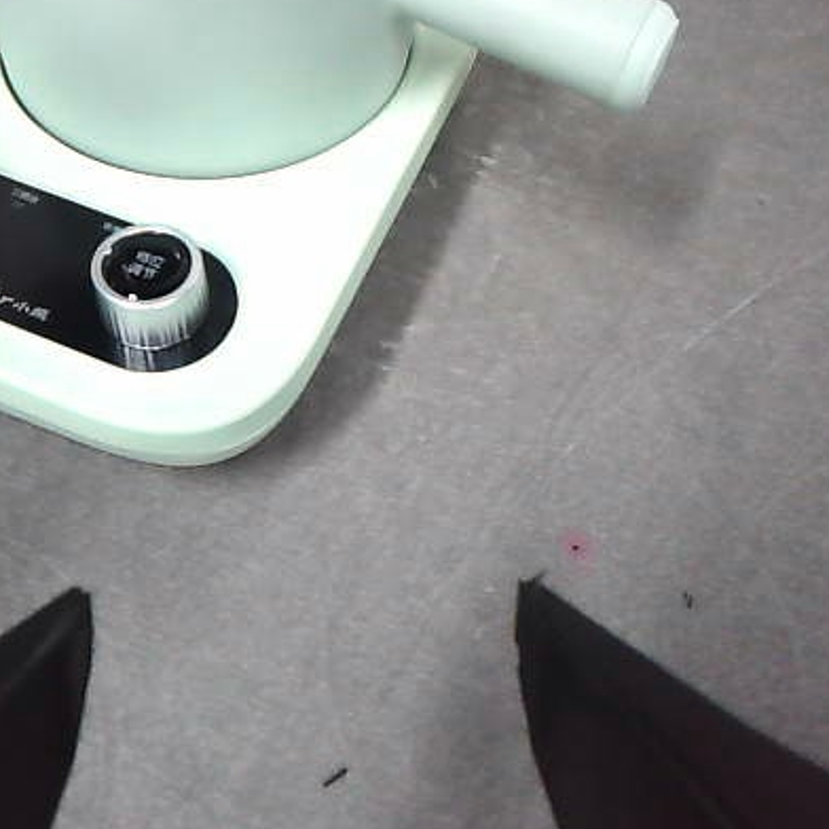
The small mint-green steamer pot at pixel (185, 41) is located 8 inches from the end effector's fingertips.
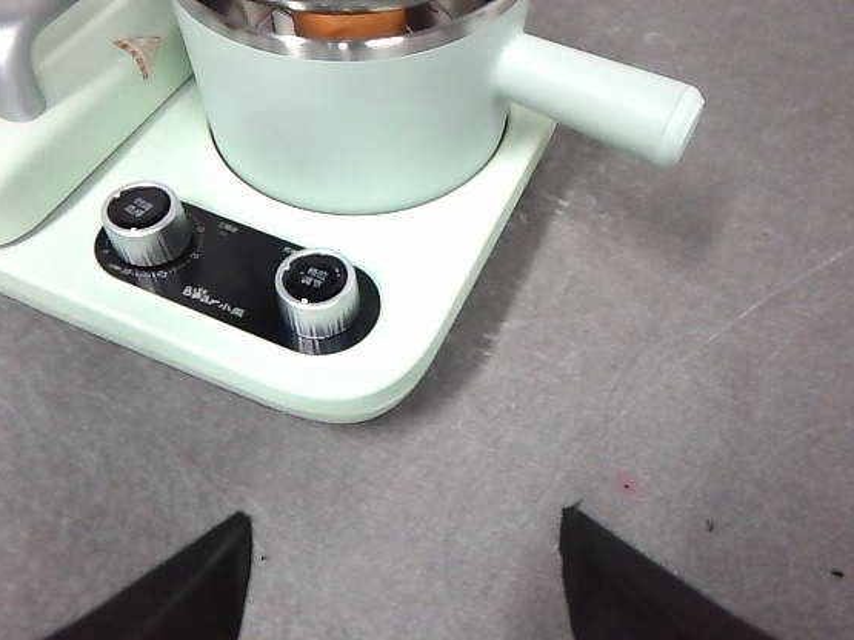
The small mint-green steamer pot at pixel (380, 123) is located 8 inches from the end effector's fingertips.
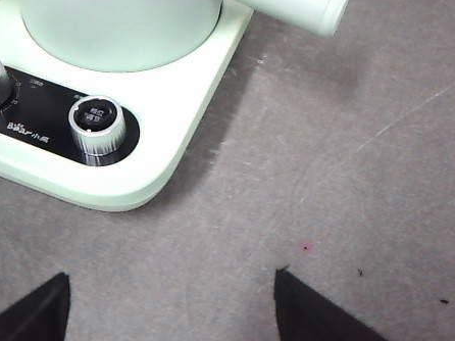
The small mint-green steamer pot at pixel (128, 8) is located 8 inches from the end effector's fingertips.
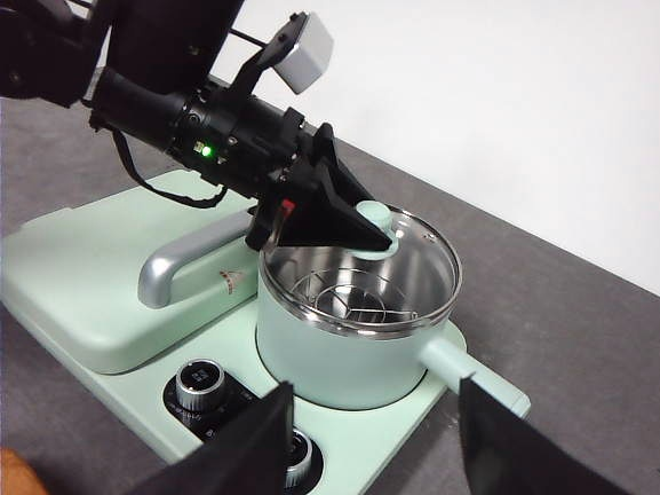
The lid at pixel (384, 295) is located 13 inches from the end effector's fingertips.
